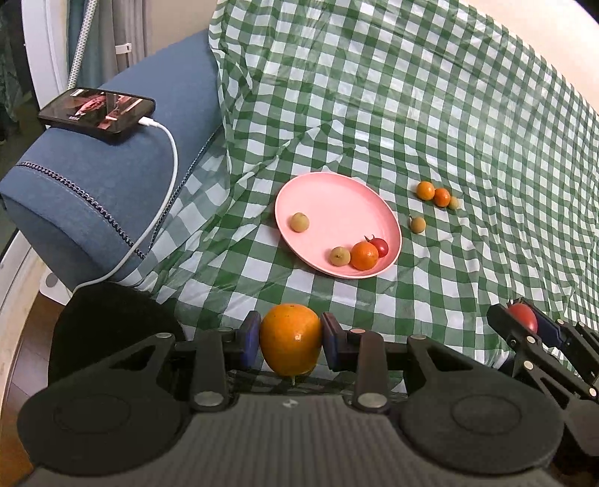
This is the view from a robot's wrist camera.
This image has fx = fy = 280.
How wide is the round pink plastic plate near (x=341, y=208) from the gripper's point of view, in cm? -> 20 cm or so.
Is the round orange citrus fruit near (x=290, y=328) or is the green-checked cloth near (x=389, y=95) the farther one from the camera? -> The green-checked cloth lies farther out.
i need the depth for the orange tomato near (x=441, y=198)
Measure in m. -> Roughly 0.49 m from the viewpoint.
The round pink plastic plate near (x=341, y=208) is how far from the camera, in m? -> I'd estimate 0.44 m.
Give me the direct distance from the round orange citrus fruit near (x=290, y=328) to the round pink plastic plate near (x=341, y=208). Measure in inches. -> I get 13 in.
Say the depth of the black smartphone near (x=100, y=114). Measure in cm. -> Roughly 22 cm.
